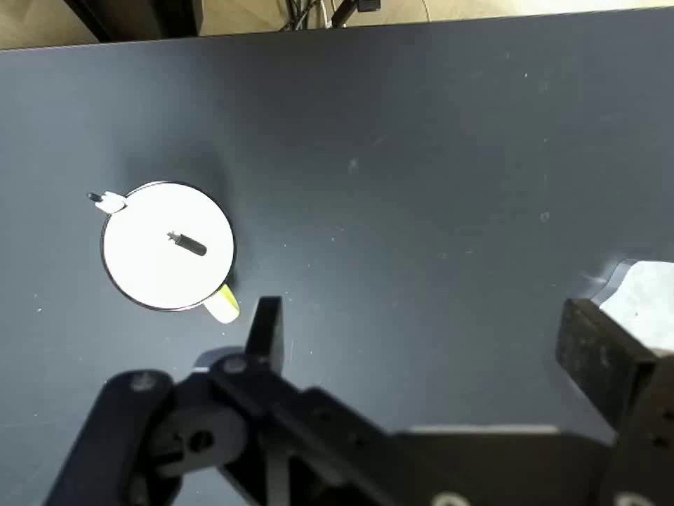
Q1. Which sits further from the lens, the surface at (x=95, y=170) or the surface at (x=634, y=190)?
A1. The surface at (x=634, y=190).

Q2. Please tell me the depth of the surface at (x=36, y=433) as seen from the camera. Roughly is fine.
A2. 45 centimetres.

Q3. Tell me how far into the scene the surface at (x=671, y=291) sits, measured from the camera. Roughly is fine.
A3. 55 centimetres.

Q4. is the camera less than 100 centimetres away from the surface at (x=472, y=121)
Reply YES or NO.
A4. YES.

Q5. Please tell me the depth of the surface at (x=23, y=62) as seen from the camera. Roughly is fine.
A5. 41 centimetres.

Q6. In this picture, how far from the camera is the surface at (x=141, y=54)? Roughly is fine.
A6. 43 centimetres.

